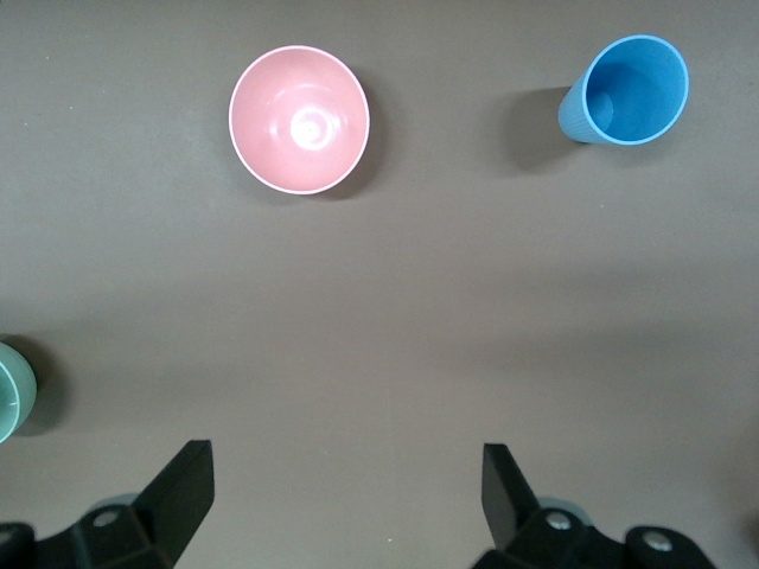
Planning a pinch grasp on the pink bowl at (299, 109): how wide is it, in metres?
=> 0.135 m
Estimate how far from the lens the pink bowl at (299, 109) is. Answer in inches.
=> 18.6 in
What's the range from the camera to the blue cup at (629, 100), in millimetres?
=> 432 mm
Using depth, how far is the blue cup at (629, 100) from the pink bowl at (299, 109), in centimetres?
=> 32.2 cm
